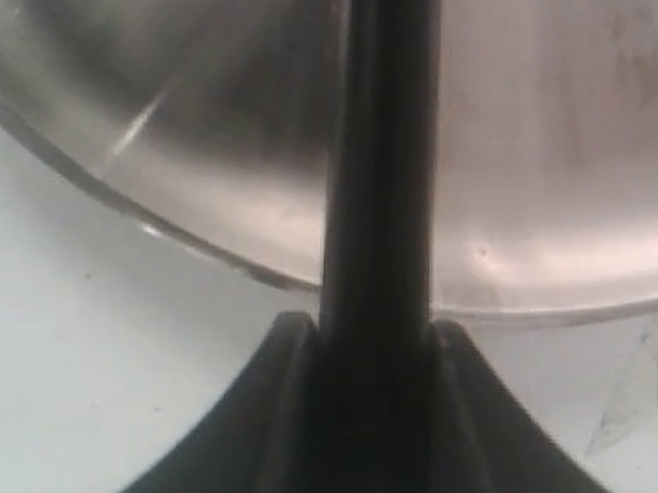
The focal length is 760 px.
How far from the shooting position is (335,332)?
110mm

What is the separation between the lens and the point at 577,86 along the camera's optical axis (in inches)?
5.54

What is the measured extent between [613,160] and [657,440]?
6.4 cm

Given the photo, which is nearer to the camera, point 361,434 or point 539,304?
point 361,434

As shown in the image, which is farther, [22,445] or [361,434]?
[22,445]

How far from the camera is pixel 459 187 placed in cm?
14.4

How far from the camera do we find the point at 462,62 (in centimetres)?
13.9

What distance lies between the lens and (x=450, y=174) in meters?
0.143

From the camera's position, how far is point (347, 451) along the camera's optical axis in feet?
0.287

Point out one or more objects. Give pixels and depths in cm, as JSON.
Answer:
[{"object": "plate", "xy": [624, 36], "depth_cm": 13.9}, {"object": "knife", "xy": [375, 160], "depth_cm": 11.2}]

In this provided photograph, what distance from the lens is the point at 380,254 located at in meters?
0.111

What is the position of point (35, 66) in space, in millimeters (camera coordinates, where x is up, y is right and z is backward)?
(31, -50, -133)

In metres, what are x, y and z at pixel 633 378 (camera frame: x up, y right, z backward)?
(-0.028, 0.065, -0.163)

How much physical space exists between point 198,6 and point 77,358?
2.81 inches

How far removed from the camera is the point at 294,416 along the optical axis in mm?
91

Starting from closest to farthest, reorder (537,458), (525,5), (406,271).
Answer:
(537,458), (406,271), (525,5)

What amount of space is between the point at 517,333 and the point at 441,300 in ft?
0.078
